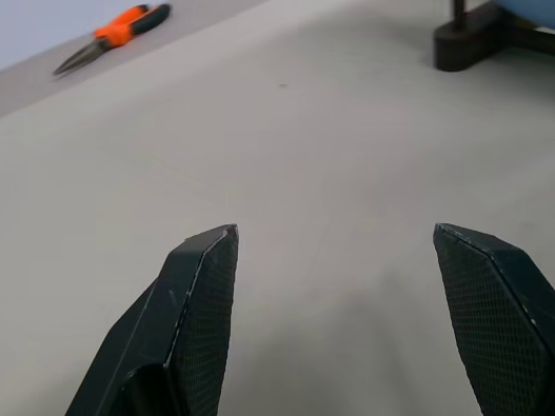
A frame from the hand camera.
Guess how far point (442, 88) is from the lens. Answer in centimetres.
Roughly 21.2 cm from the viewpoint.
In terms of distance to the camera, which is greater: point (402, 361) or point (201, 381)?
The more distant is point (402, 361).
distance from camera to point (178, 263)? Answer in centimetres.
7.6 cm or so.
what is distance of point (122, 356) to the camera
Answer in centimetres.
Around 6.1 cm.
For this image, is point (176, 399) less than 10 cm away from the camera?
yes
